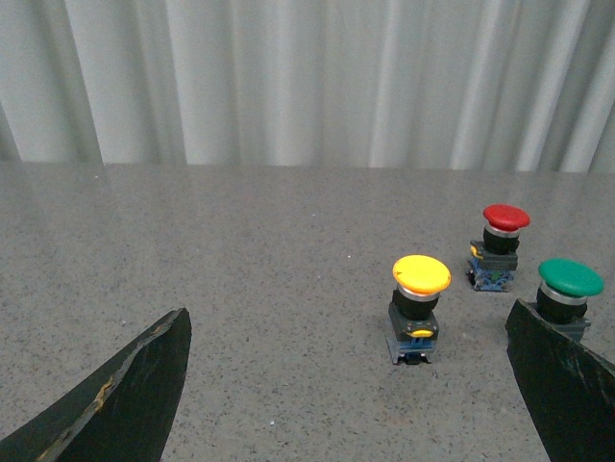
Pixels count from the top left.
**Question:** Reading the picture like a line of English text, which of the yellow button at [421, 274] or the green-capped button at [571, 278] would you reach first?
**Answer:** the yellow button

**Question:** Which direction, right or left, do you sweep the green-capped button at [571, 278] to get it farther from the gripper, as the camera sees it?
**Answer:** right

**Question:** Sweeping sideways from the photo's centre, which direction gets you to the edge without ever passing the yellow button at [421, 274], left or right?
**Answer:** left

